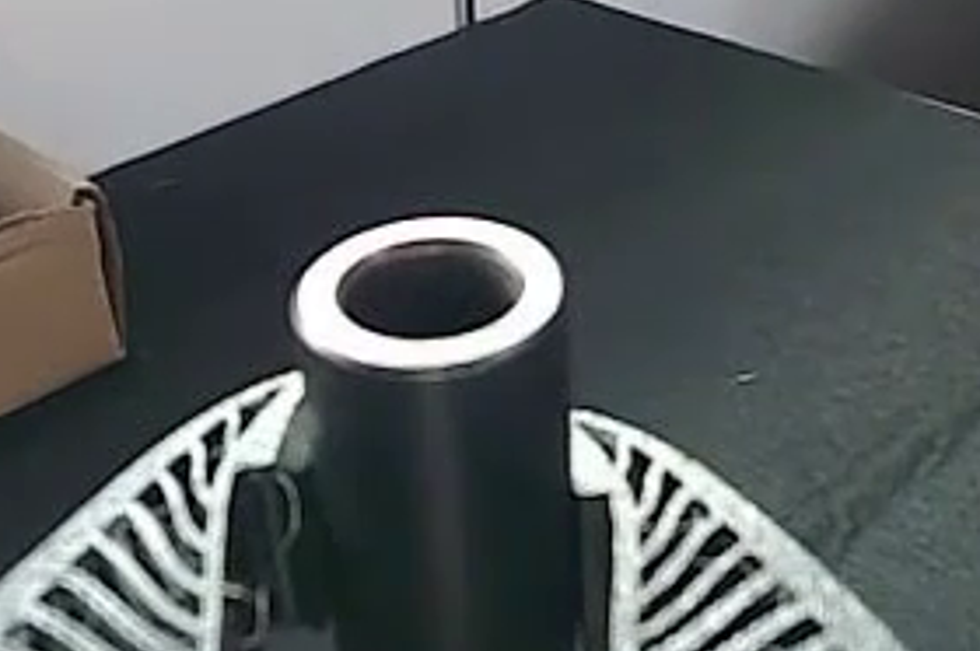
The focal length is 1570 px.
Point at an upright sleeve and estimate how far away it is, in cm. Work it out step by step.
Location: (432, 561)
Edges: (282, 495), (568, 477)
Apparent size = √((568 - 282)² + (495 - 477)²) = 287 px
Actual size ≈ 2.2 cm
Distance from the camera = focal length · actual size / apparent size = 1570 · 2.2 / 287 = 12.0 cm
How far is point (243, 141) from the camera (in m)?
0.587
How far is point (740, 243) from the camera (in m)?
0.493
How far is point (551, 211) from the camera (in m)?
0.520
